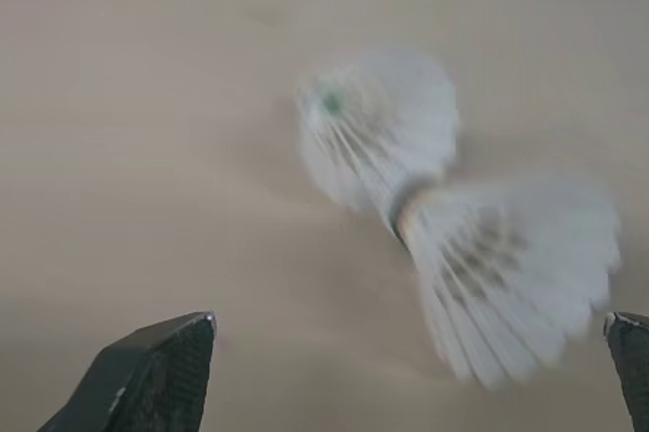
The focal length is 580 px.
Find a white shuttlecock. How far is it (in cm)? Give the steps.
Location: (380, 109)
Endpoints: (302, 156), (453, 89)
Size in pixels = sqrt((453 - 302)**2 + (156 - 89)**2) = 165 px
Physical size ~ 6.4 cm
Distance = focal length * physical size / size in pixels = 580 * 6.4 / 165 = 22.5 cm
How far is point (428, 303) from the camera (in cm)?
15.6
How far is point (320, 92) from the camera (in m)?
0.221
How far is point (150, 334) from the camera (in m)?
0.082
